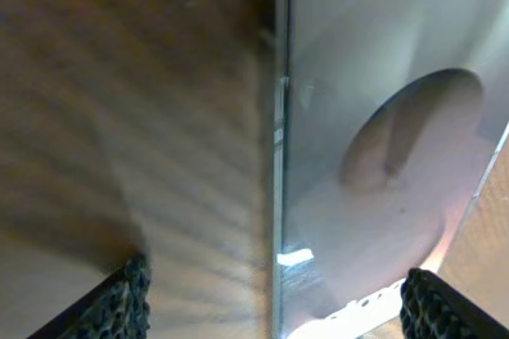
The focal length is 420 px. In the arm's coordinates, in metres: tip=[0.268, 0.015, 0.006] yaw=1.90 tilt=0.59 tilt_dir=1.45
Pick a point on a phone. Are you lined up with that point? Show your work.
Phone: at (417, 10)
Going straight down, the gripper lands at: (242, 228)
Error right in the picture ≈ 0.036 m
Error up in the picture ≈ 0.055 m
Picture right, in the arm's axes = (cos(yaw), sin(yaw)) = (cos(1.90), sin(1.90)) = (-0.323, 0.946)
Picture up, in the arm's axes = (-sin(yaw), cos(yaw)) = (-0.946, -0.323)
Move = error right × picture right + error up × picture up = 0.036 × (-0.323, 0.946) + 0.055 × (-0.946, -0.323) = (-0.064, 0.016) m
Target = tip + move = (0.268, 0.015) + (-0.064, 0.016) = (0.204, 0.031) m
Distance to move = √((-0.064)² + 0.016²) = 0.066 m
Lined up (within 0.02 m)? 0.066 ≥ 0.02, so no
